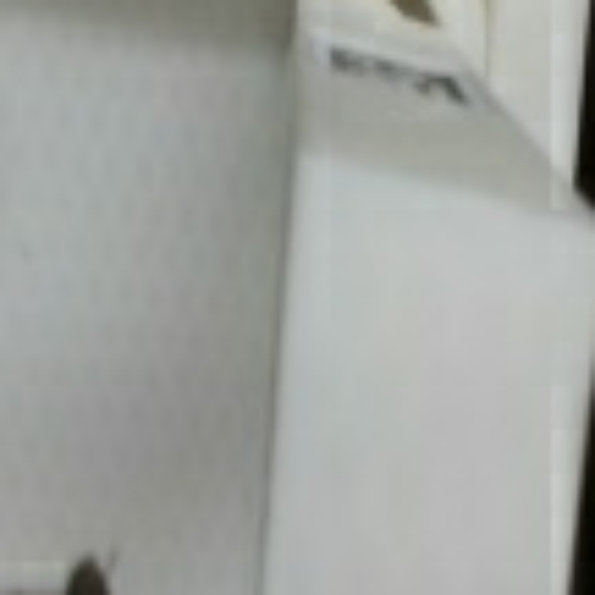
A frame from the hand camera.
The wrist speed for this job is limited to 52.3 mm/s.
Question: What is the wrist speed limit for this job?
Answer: The wrist speed limit is 52.3 mm/s.

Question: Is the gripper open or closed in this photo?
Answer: Can't tell from this photo

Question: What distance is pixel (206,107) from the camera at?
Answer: 20.7 centimeters

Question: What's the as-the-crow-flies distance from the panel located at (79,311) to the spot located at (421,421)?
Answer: 14.3 centimeters

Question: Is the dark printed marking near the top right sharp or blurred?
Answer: The dark marking is blurred and can't be read clearly.

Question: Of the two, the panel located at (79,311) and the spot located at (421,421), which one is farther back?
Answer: The panel

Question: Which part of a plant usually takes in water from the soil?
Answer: The roots

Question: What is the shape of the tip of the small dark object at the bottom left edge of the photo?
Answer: Rounded

